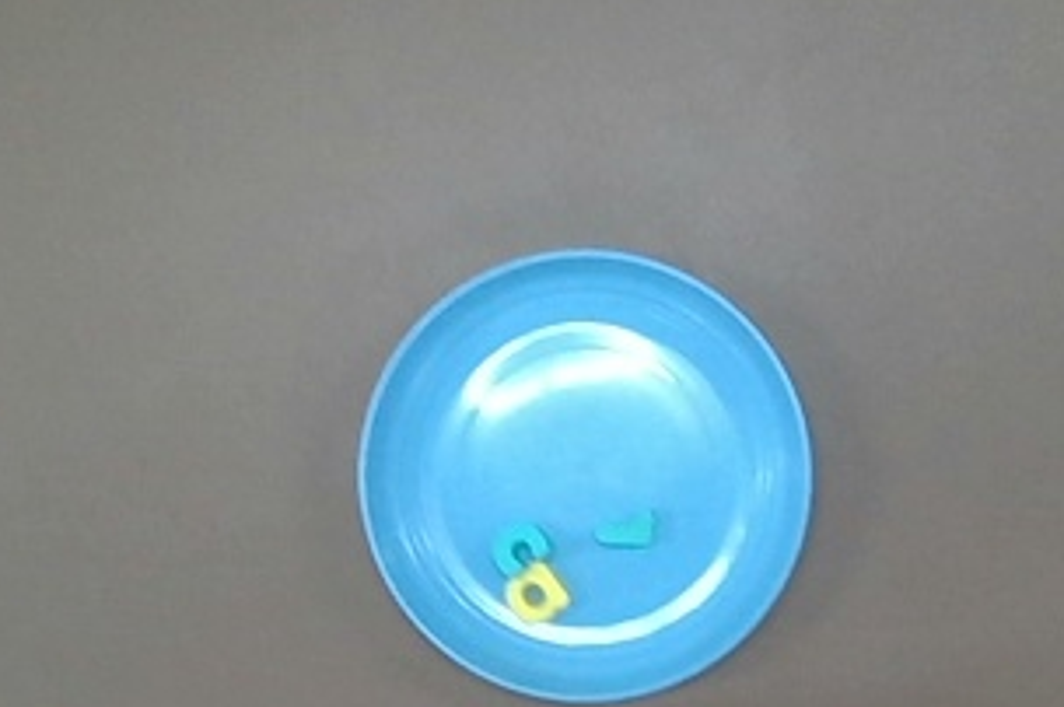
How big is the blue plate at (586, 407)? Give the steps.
Actual size ≈ 19.8 cm
Edges: (586, 253), (586, 701)
Size in pixels = 701 - 253 = 448 px
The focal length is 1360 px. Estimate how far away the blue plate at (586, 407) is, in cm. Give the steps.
Depth = focal length * actual size / size in pixels = 1360 * 19.8 / 448 = 60.1 cm
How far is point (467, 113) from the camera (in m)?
0.61
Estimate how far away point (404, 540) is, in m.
0.60
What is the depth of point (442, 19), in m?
0.61
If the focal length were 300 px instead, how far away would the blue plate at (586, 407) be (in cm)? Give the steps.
Depth = focal length * actual size / size in pixels = 300 * 19.8 / 448 = 13.3 cm
